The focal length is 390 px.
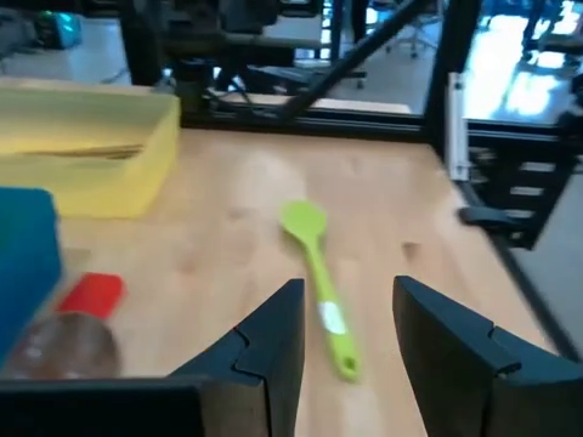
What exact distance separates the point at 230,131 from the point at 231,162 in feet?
0.33

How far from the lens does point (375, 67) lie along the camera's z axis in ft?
13.81

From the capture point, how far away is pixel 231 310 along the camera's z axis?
30.0 cm

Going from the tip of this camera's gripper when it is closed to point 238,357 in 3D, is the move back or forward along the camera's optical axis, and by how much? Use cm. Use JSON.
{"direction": "back", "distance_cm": 4.5}

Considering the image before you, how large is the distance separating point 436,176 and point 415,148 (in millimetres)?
86

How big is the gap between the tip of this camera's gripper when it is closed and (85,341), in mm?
204

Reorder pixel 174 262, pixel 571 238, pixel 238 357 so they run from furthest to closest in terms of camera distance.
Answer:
pixel 571 238
pixel 174 262
pixel 238 357

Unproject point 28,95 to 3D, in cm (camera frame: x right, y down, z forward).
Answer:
(-32.7, -15.3, 50.1)

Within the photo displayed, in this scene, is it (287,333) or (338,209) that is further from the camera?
(338,209)

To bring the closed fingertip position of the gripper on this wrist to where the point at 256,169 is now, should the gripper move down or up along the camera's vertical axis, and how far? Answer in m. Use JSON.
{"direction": "up", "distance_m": 0.081}

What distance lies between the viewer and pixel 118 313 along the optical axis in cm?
29.3

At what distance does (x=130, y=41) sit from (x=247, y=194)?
0.61 metres

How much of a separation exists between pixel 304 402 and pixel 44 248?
214 mm

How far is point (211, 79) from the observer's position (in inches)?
23.20

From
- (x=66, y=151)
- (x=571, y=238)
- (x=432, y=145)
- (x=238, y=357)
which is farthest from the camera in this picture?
(x=571, y=238)

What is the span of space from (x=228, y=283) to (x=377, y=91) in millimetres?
3464

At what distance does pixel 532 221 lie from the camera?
63.4 centimetres

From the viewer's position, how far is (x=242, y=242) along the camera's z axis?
36.9cm

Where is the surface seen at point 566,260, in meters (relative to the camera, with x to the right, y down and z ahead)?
(1.214, 0.185, 1.665)

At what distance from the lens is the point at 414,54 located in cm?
460.6

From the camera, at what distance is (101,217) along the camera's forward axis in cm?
39.0

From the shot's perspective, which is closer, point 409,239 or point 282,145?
point 409,239

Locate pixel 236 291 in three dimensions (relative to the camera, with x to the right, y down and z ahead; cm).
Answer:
(-4.4, 5.9, 31.6)

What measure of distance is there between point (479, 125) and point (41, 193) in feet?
1.91

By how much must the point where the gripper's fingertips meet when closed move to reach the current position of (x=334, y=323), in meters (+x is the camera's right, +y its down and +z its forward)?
(0.016, 0.054, 0.167)

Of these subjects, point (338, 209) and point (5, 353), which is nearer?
point (5, 353)

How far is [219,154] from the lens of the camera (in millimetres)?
519
